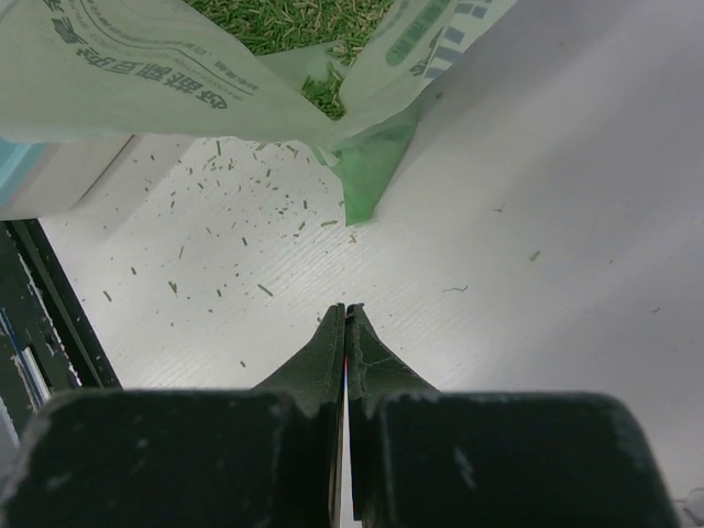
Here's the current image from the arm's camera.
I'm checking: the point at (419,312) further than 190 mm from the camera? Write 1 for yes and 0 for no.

1

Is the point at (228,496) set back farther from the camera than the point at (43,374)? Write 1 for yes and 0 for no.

0

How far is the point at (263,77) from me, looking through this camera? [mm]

178 mm.

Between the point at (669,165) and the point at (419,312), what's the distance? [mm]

Estimated: 169 mm.

